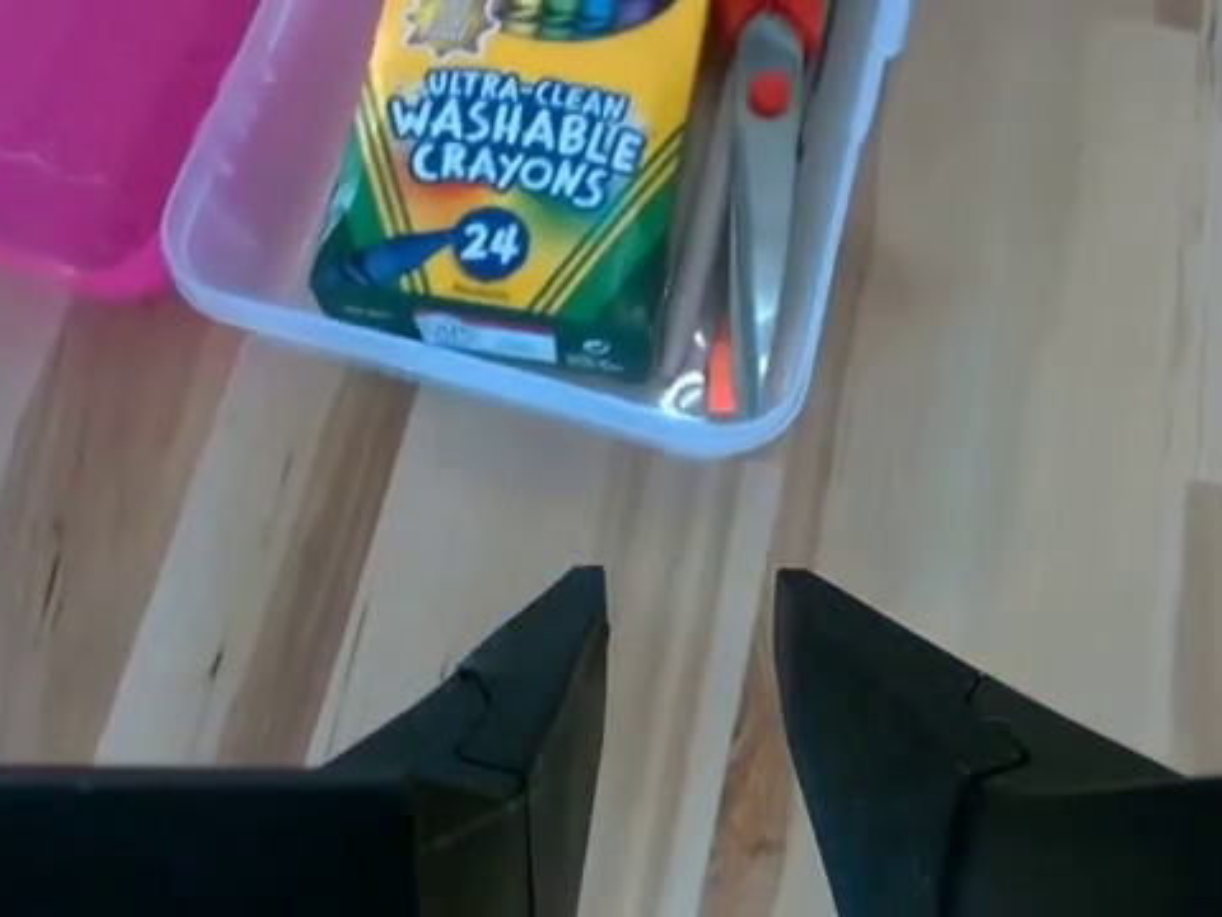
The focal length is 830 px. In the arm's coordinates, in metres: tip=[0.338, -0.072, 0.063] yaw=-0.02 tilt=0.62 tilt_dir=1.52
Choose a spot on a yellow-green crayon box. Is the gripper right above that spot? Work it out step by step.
Yellow-green crayon box: at (515, 177)
Going straight down, the gripper lands at: (670, 643)
Offset right in the picture ≈ -0.034 m
Offset up in the picture ≈ 0.090 m
Picture right, in the arm's axes = (cos(yaw), sin(yaw)) = (cos(-0.02), sin(-0.02)) = (1.000, -0.020)
Picture up, in the arm's axes = (-sin(yaw), cos(yaw)) = (0.020, 1.000)
Move = offset right × picture right + offset up × picture up = -0.034 × (1.000, -0.020) + 0.090 × (0.020, 1.000) = (-0.032, 0.091) m
Target = tip + move = (0.338, -0.072) + (-0.032, 0.091) = (0.306, 0.019) m
Distance to move = √((-0.032)² + 0.091²) = 0.096 m
Lined up (within 0.02 m)? 0.096 ≥ 0.02, so no
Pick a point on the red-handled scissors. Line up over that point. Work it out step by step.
Red-handled scissors: at (759, 189)
Going straight down, the gripper lands at: (670, 643)
Offset right in the picture ≈ 0.018 m
Offset up in the picture ≈ 0.094 m
Picture right, in the arm's axes = (cos(yaw), sin(yaw)) = (cos(-0.02), sin(-0.02)) = (1.000, -0.020)
Picture up, in the arm's axes = (-sin(yaw), cos(yaw)) = (0.020, 1.000)
Move = offset right × picture right + offset up × picture up = 0.018 × (1.000, -0.020) + 0.094 × (0.020, 1.000) = (0.020, 0.094) m
Target = tip + move = (0.338, -0.072) + (0.020, 0.094) = (0.358, 0.022) m
Distance to move = √(0.020² + 0.094²) = 0.096 m
Lined up to begin with (within 0.02 m)? 0.096 ≥ 0.02, so no
